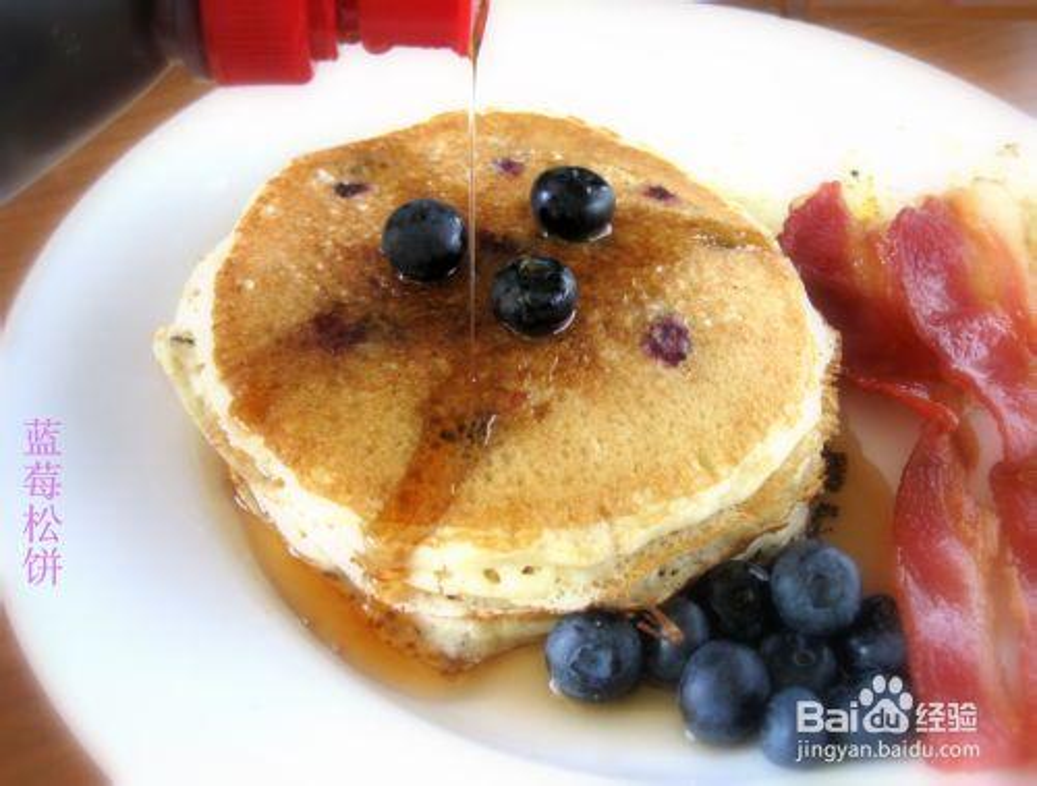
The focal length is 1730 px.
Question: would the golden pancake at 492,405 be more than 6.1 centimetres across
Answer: yes

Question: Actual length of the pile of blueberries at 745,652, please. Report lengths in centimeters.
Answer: 5.4 centimetres

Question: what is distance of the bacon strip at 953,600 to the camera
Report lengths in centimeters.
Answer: 26.7 centimetres

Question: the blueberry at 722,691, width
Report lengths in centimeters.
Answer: 1.3 centimetres

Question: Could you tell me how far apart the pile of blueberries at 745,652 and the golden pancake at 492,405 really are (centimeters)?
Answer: 5.4 centimetres

